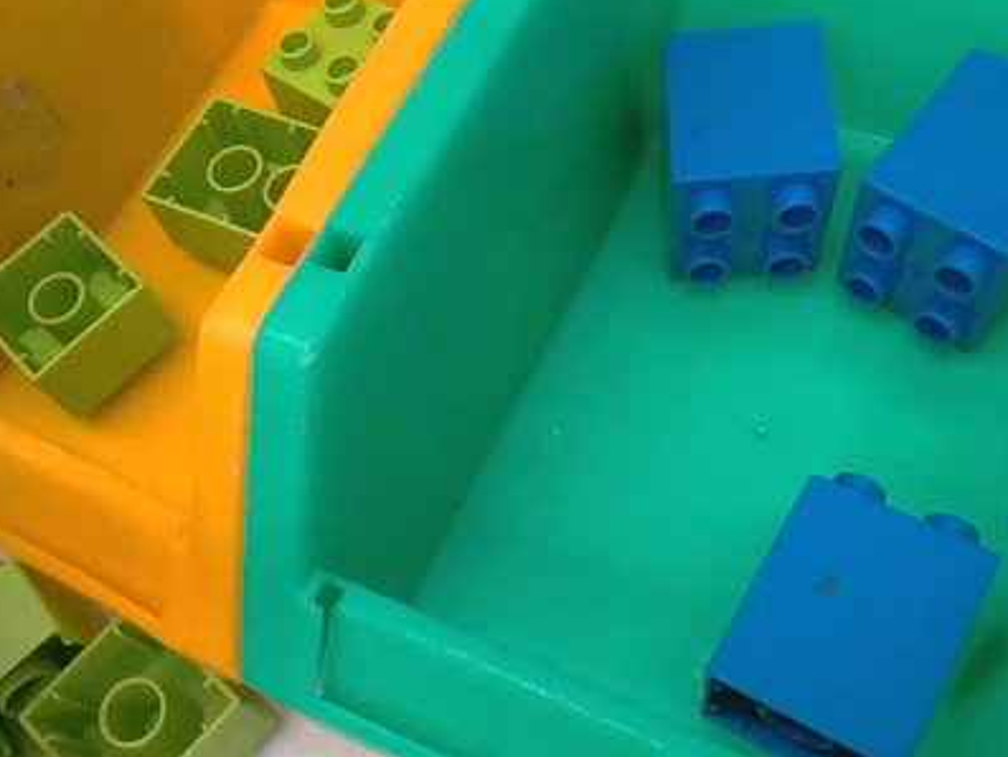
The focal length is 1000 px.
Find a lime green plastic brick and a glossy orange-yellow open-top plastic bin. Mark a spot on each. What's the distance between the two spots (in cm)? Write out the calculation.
Lime green plastic brick: pixel (67, 311), depth ≈ 22.5 cm
Glossy orange-yellow open-top plastic bin: pixel (6, 69), depth ≈ 21.2 cm
Difference in the image plane ≈ 5.0 cm
Depth difference = 22.5 - 21.2 = 1.3 cm
Distance = √(difference in the image plane² + depth difference²) = √(5.0² + 1.3²) = 5.2 cm
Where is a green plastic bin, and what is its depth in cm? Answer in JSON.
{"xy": [534, 450], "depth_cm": 20.6}
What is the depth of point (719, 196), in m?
0.189
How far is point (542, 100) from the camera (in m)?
0.168
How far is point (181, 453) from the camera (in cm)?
22.3
